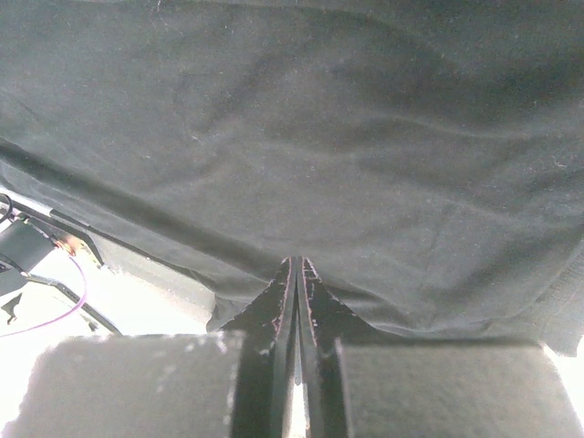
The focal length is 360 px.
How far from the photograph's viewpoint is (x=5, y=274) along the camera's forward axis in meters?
0.447

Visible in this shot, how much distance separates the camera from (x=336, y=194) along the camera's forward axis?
7.98 inches

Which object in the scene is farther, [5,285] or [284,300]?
[5,285]

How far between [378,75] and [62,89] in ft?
0.747

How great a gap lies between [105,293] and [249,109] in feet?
1.920

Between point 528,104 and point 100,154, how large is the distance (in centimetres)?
29.3

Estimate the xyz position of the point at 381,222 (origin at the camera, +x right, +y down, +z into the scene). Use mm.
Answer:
(50, -1, 202)

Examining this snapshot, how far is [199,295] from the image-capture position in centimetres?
42.0

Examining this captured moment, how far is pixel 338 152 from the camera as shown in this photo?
7.11 inches

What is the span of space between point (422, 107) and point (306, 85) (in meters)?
0.052

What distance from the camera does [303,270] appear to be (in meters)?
0.116

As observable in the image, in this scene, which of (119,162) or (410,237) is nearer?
(410,237)

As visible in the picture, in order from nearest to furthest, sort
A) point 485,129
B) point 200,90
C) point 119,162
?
point 485,129 < point 200,90 < point 119,162

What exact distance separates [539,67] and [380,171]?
0.248 ft

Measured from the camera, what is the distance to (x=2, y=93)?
0.292 metres

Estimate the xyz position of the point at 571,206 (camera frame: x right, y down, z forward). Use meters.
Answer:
(0.116, -0.007, 0.146)

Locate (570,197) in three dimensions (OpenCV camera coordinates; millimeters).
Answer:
(113, -11, 144)

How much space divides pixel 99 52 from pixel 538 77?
22.1cm

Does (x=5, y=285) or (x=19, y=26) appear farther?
(x=5, y=285)

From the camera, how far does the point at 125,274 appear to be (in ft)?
1.622

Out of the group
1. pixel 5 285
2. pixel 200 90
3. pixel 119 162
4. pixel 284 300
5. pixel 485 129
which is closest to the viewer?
pixel 284 300

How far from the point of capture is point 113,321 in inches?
31.71

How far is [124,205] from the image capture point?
33.5cm
